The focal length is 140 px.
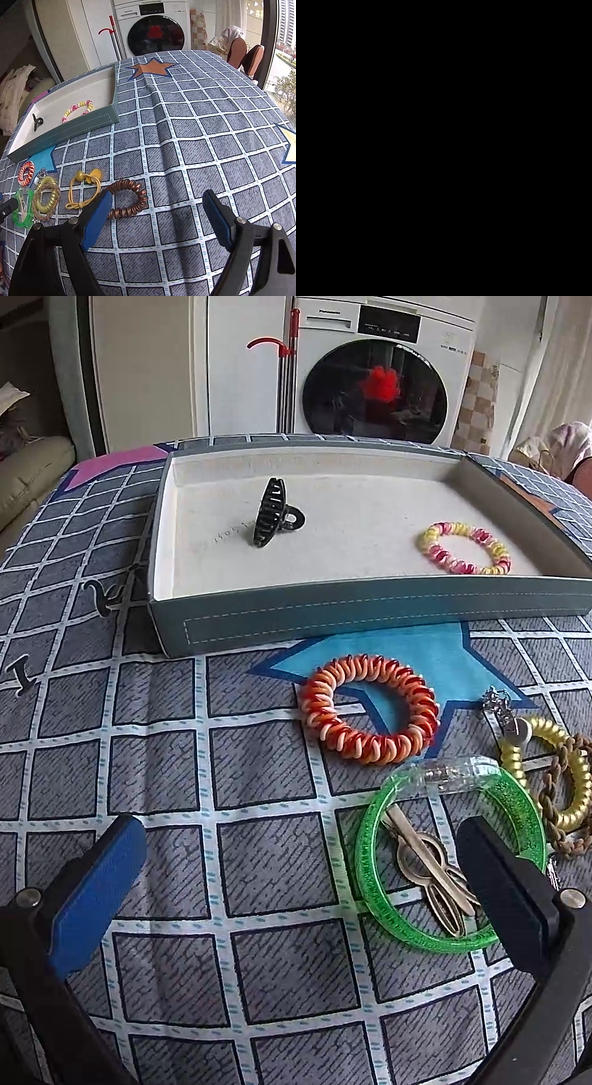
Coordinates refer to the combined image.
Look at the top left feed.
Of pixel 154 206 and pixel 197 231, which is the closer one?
pixel 197 231

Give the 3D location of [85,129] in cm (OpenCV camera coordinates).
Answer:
(-10.2, -3.0, 21.3)

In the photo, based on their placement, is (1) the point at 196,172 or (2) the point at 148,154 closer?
(1) the point at 196,172

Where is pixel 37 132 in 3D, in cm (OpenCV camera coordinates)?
(-26.9, -4.1, 26.1)

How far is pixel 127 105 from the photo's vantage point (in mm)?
242

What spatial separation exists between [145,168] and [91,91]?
10.32 inches

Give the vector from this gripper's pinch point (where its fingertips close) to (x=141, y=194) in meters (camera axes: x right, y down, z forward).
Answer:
(-0.015, 0.001, 0.003)

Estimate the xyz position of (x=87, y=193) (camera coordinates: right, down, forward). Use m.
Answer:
(-0.075, 0.055, 0.154)

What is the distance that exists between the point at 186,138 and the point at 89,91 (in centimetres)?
27.3

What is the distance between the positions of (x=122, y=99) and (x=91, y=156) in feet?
0.430

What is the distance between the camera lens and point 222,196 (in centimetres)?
12.5

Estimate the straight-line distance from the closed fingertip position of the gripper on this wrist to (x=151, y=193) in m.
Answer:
0.017

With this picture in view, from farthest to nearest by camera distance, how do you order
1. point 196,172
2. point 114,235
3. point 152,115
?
1. point 152,115
2. point 196,172
3. point 114,235

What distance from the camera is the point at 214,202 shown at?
8.3 cm

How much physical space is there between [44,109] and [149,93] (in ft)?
1.102

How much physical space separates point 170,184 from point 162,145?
0.169 ft

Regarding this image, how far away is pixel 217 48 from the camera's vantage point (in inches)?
27.37

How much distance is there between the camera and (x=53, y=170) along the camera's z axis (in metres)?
0.187

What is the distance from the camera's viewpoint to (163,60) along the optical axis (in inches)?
14.23

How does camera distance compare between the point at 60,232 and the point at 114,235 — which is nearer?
the point at 60,232

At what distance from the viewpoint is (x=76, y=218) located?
0.231 feet

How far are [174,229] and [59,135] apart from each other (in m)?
0.221

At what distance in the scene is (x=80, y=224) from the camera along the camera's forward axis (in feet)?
0.217

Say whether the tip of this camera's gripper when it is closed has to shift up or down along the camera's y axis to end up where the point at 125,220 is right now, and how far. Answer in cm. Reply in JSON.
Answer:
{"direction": "down", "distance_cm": 3.1}

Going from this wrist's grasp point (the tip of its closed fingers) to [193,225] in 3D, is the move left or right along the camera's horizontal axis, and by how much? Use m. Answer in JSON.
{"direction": "right", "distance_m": 0.033}

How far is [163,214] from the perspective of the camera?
127 mm

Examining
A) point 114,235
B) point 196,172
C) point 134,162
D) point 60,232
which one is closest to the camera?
point 60,232
